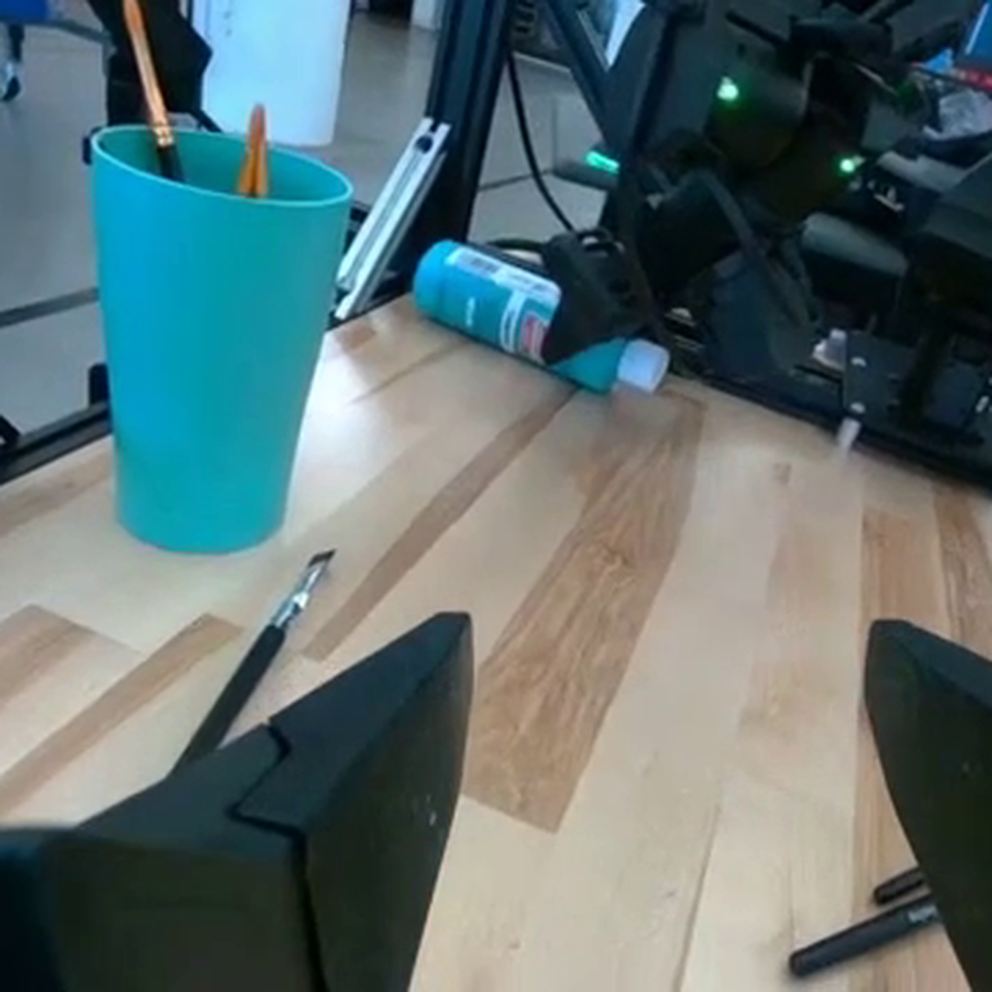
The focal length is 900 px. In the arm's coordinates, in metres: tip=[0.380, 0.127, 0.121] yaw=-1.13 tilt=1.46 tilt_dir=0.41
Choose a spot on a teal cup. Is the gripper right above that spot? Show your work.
Teal cup: pixel (216, 260)
Spot straight below the gripper: below the image
Error right in the image ≈ -0.118 m
Error up in the image ≈ 0.173 m
Image right, in the arm's axes = (cos(yaw), sin(yaw)) = (cos(-1.13), sin(-1.13)) = (0.427, -0.904)
Image up, in the arm's axes = (-sin(yaw), cos(yaw)) = (0.904, 0.427)
Move = error right × image right + error up × image up = -0.118 × (0.427, -0.904) + 0.173 × (0.904, 0.427) = (0.106, 0.181) m
Goal = tip + move = (0.380, 0.127) + (0.106, 0.181) = (0.486, 0.308) m
Distance to move = √(0.106² + 0.181²) = 0.210 m
Lined up (within 0.02 m)? 0.210 ≥ 0.02, so no
